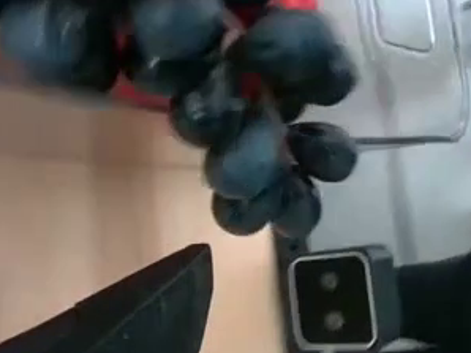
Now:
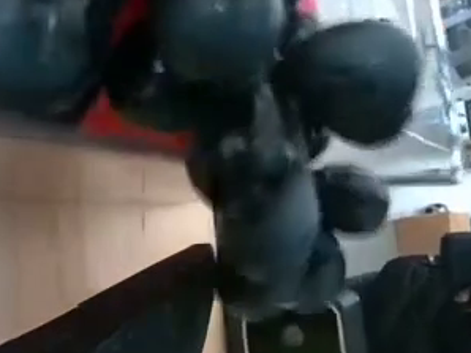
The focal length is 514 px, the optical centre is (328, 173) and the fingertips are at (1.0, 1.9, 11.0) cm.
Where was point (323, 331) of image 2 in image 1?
[353, 277]
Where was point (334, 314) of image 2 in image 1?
[361, 263]
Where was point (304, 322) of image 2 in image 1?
[338, 269]
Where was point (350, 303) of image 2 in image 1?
[379, 257]
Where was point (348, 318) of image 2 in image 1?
[376, 269]
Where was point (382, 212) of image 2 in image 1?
[353, 164]
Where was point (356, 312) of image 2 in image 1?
[384, 265]
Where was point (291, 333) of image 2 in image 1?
[328, 278]
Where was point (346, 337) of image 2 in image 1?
[374, 284]
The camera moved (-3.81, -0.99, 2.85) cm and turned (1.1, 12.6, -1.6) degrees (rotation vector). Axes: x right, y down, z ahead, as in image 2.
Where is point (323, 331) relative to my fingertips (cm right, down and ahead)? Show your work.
Match in image 1: (353, 277)
Lens distortion: small
With the camera's turn undone = (353, 277) rotated by (-1.1, -12.6, 1.6) degrees = (236, 288)
Parallax in x = 236 − 323 = -87 px
Pixels from centre = 236 − 328 = -92 px
Depth = (focal length × move right − pixels from centre × move ahead) / parallax = (514 × (-3.81) − (-92) × 2.85) / (-87) = (-1958.34 − (-262.2)) / (-87) = -1696.14 / (-87) = 19.5 cm
Right of the camera = (x − centre x) × depth / focal length = (323 − 328) × 19.5 / 514 = -0.2 cm
Down from the camera = (y − centre y) × depth / focal length = (331 − 173) × 19.5 / 514 = 6.0 cm
From the fingertips = (right, down, depth) − fingertips = (-0.2, 6.0, 19.5) − (1.0, 1.9, 11.0) = (-1.2, 4.1, 8.5) cm
Is that point where the fingertips would close? no
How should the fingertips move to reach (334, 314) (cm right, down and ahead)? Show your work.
Match in image 1: (361, 263)
Lens distortion: small
With the camera's turn undone = (361, 263) rotated by (-1.1, -12.6, 1.6) degrees = (244, 274)
Parallax in x = 244 − 334 = -90 px
Pixels from centre = 244 − 328 = -84 px
Depth = (focal length × move right − pixels from centre × move ahead) / parallax = (514 × (-3.81) − (-84) × 2.85) / (-90) = (-1958.34 − (-239.4)) / (-90) = -1718.94 / (-90) = 19.1 cm
Right of the camera = (x − centre x) × depth / focal length = (334 − 328) × 19.1 / 514 = 0.2 cm
Down from the camera = (y − centre y) × depth / focal length = (314 − 173) × 19.1 / 514 = 5.2 cm
From the fingertips = (right, down, depth) − fingertips = (0.2, 5.2, 19.1) − (1.0, 1.9, 11.0) = (-0.8, 3.3, 8.1) cm
Is that point where the fingertips would close? no
